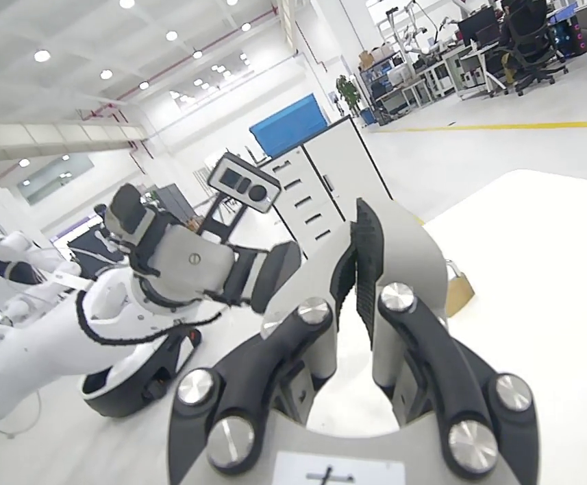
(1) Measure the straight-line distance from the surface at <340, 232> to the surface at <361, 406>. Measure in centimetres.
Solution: 28.7 centimetres
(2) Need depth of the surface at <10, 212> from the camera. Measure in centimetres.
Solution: 461.1 centimetres
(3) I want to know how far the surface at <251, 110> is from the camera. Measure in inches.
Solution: 262.8 inches
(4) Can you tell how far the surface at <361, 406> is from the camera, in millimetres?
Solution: 340 millimetres
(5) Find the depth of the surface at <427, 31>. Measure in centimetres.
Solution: 563.0 centimetres
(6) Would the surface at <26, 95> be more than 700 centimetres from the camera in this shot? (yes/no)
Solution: no
